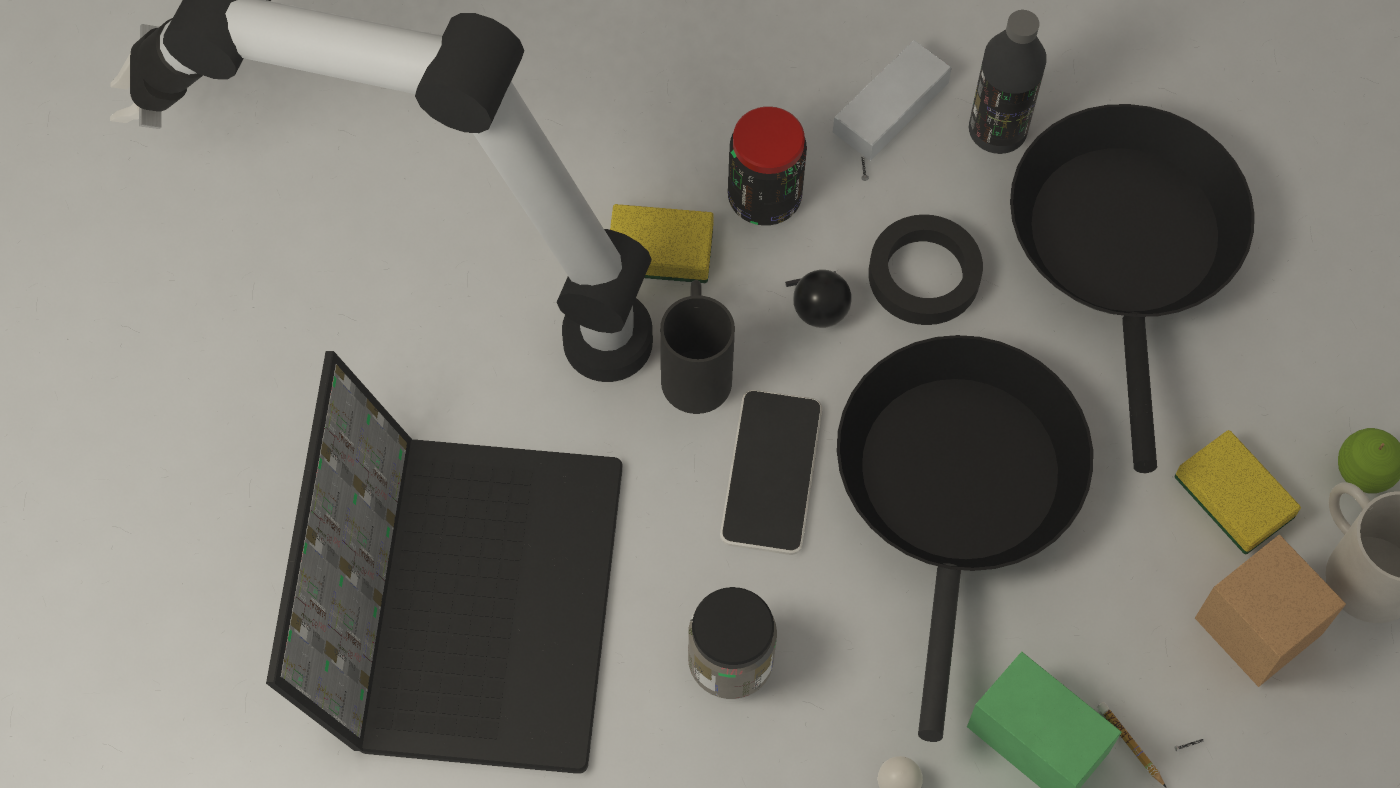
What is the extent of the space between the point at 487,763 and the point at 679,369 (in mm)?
399

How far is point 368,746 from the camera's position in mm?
2057

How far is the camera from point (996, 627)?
2123 mm

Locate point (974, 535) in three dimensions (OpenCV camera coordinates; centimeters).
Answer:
(25.7, 13.3, 215.6)

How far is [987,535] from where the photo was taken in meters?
2.16

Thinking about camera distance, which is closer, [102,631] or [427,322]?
[102,631]

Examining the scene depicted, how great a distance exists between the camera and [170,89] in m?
2.03

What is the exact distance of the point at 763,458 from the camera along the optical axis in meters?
2.18

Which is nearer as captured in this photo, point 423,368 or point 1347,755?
point 1347,755

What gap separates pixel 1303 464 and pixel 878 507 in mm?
410

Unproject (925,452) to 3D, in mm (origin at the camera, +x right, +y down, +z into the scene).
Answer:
(215, 56, 2192)

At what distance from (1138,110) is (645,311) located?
0.54m

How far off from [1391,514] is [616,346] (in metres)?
0.73

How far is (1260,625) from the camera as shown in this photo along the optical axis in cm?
203.6

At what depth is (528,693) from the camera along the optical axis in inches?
81.85

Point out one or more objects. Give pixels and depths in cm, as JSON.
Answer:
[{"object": "jar", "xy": [766, 166], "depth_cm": 219.6}, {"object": "sponge", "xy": [1237, 492], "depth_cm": 215.5}]

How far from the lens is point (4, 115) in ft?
7.69
